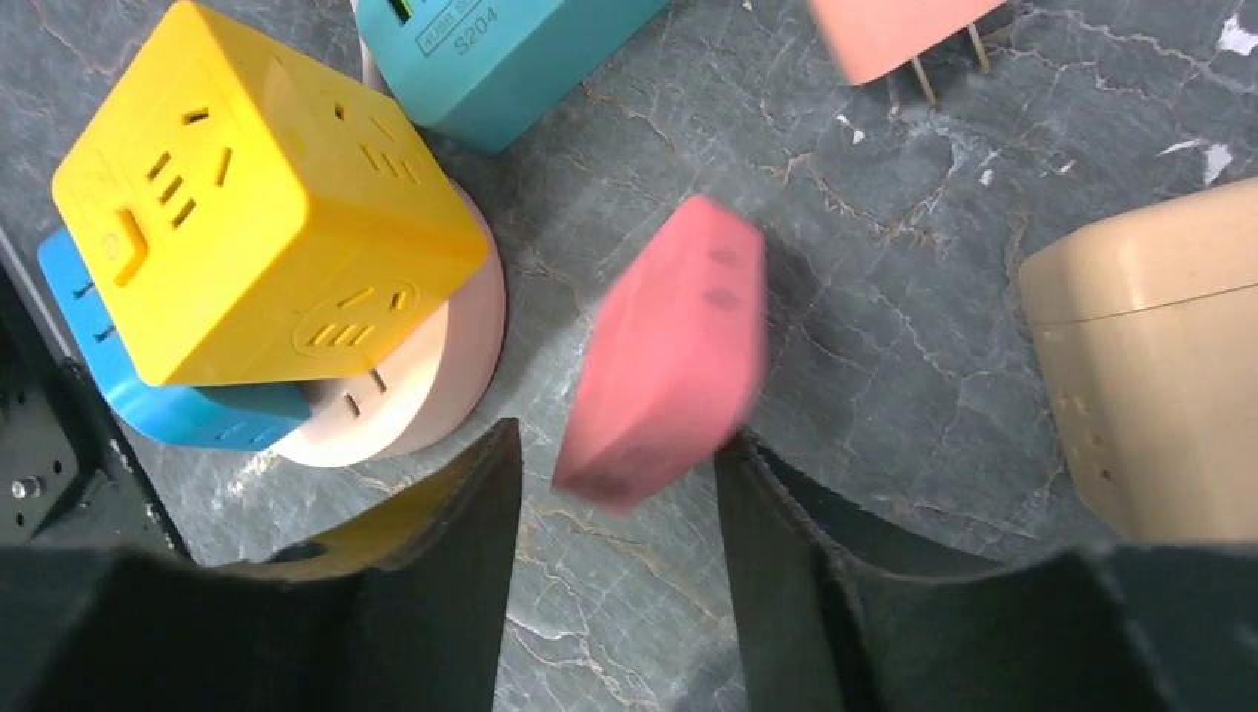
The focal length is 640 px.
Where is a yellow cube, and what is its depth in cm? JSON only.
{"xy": [273, 226], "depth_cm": 11.8}
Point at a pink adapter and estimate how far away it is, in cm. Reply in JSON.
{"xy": [674, 355], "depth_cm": 11.1}
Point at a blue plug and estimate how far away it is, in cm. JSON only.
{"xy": [224, 416], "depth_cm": 15.3}
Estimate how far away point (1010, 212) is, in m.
0.15
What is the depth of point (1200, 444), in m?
0.09
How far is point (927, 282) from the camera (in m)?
0.16
